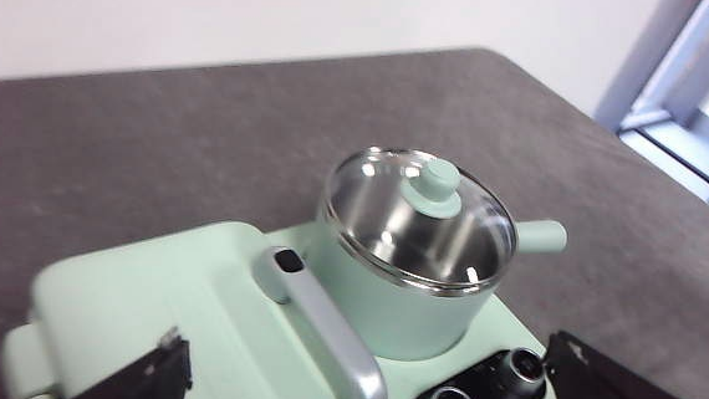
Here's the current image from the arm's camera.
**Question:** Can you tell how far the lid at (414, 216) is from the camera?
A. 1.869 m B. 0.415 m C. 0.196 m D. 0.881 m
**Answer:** B. 0.415 m

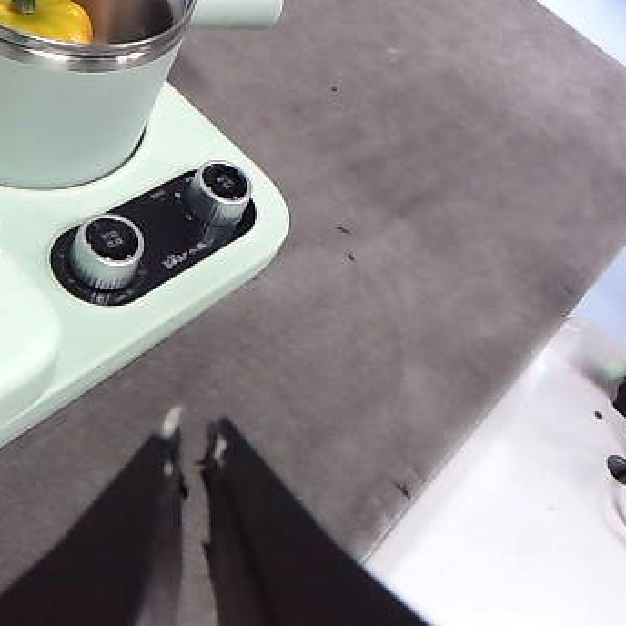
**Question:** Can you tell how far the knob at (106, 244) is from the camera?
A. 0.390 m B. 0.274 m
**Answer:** A. 0.390 m

